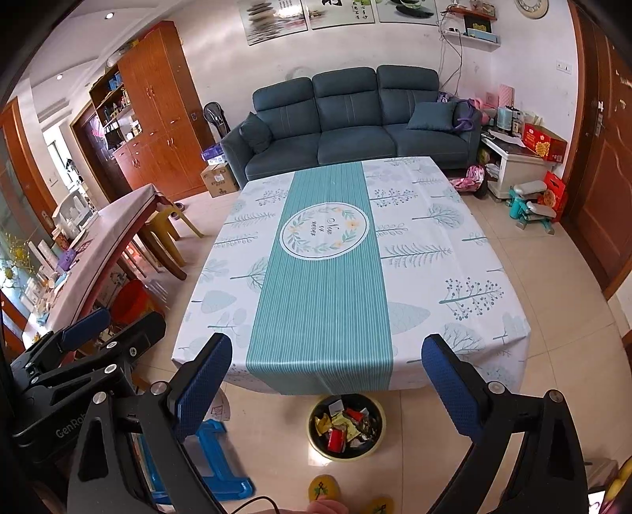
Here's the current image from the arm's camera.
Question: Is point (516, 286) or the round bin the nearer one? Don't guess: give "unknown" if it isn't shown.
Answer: The round bin is the nearer one.

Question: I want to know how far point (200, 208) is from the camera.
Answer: About 2.5 metres from the camera.

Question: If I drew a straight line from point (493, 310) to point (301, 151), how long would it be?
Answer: It comes to 2.1 metres.

